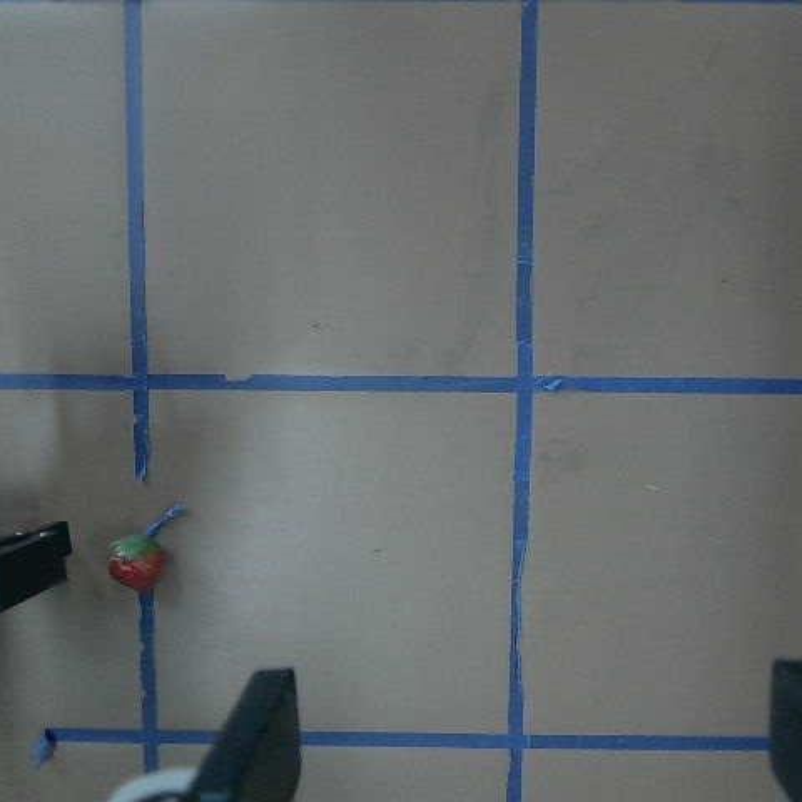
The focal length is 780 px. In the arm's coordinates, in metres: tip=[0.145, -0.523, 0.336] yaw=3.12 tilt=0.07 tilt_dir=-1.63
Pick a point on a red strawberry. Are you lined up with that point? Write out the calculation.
Red strawberry: at (136, 558)
Going straight down, the gripper lands at: (493, 475)
Offset right in the picture: about -0.222 m
Offset up in the picture: about -0.043 m
Picture right, in the arm's axes = (cos(yaw), sin(yaw)) = (cos(3.12), sin(3.12)) = (-1.000, 0.022)
Picture up, in the arm's axes = (-sin(yaw), cos(yaw)) = (-0.022, -1.000)
Move = offset right * picture right + offset up * picture up = -0.222 * (-1.000, 0.022) + (-0.043) * (-0.022, -1.000) = (0.223, 0.038) m
Target = tip + move = (0.145, -0.523) + (0.223, 0.038) = (0.368, -0.485) m
Length of the move = sqrt(0.223^2 + 0.038^2) = 0.226 m
Lined up (within 0.02 m)? 0.226 >= 0.02, so no
